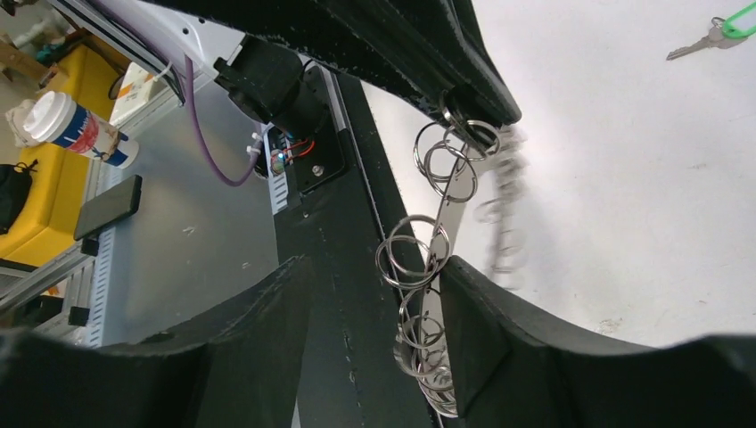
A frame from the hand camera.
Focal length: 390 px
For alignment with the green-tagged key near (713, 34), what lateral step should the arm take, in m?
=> The left-right offset of the green-tagged key near (713, 34) with respect to the end effector is 0.282 m right.
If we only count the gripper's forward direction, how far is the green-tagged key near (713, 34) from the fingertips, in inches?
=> The axial distance from the jaws to the green-tagged key near (713, 34) is 9.5 in.
